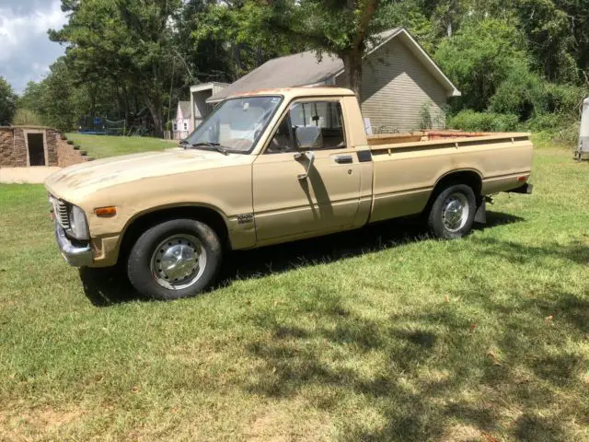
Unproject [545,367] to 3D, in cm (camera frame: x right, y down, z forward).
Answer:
(163, 95, 337)

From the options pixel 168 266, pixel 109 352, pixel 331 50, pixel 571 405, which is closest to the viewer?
pixel 571 405

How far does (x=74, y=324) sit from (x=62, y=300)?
0.66 m

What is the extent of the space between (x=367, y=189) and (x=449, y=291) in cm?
139

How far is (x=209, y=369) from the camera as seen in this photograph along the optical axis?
11.2 ft

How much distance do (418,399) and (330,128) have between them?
122 inches

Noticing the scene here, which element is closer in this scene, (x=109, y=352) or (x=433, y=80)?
(x=109, y=352)

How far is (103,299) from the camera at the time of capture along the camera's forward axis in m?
4.69

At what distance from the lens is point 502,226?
707 cm

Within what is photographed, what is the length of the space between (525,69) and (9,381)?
2887 cm

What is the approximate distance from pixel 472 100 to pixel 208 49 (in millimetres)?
29376

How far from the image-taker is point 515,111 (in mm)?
26750

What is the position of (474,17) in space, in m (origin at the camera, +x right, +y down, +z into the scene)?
(12.13, -13.74, 35.03)

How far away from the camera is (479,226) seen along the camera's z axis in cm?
724

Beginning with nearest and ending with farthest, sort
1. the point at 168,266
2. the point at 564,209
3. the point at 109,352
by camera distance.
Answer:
the point at 109,352 → the point at 168,266 → the point at 564,209

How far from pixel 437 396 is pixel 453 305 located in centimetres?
142

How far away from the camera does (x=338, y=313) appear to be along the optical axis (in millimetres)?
4246

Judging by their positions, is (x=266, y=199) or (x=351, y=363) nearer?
(x=351, y=363)

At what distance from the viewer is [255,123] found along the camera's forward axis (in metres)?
5.04

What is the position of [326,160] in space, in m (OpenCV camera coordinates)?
(0.31, -0.60, 5.15)

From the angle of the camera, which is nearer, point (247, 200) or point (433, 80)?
point (247, 200)

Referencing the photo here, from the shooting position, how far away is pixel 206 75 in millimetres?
50438

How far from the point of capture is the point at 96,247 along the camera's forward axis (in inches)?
166
